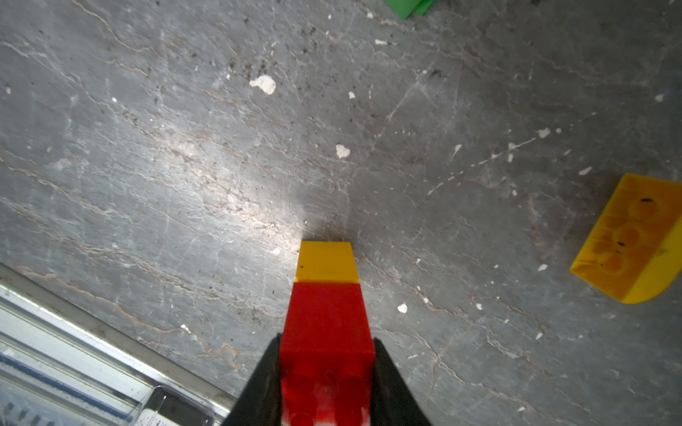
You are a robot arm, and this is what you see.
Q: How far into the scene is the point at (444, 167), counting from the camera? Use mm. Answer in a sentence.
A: The point at (444, 167) is at a depth of 138 mm.
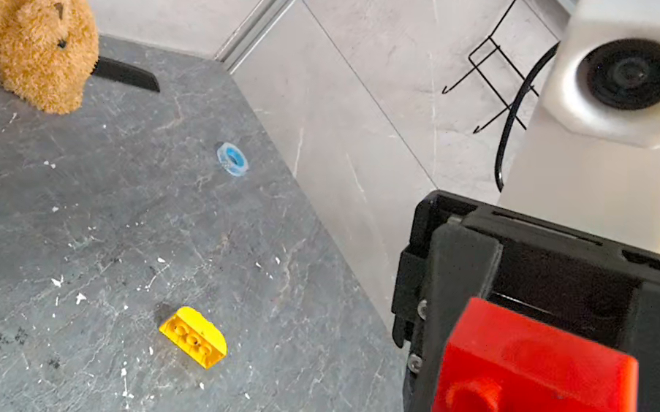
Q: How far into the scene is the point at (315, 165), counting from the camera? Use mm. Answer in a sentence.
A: The point at (315, 165) is at a depth of 918 mm.
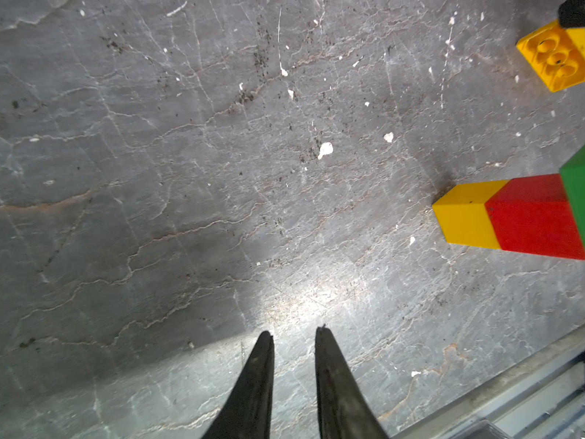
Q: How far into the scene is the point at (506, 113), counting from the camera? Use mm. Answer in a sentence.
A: The point at (506, 113) is at a depth of 212 mm.
